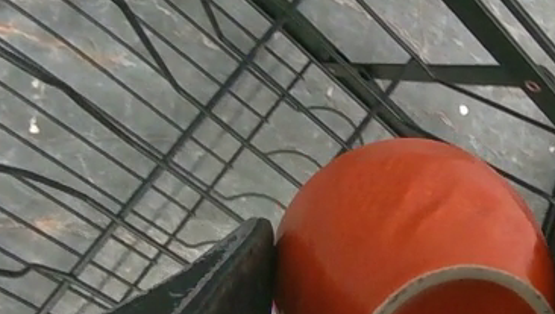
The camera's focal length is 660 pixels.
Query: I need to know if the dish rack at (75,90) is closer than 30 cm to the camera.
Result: No.
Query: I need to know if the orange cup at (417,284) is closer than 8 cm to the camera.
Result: No.
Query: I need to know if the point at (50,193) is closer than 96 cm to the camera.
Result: Yes.
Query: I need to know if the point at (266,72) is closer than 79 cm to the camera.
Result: Yes.
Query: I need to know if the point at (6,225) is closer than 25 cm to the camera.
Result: No.
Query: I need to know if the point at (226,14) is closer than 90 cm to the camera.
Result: Yes.
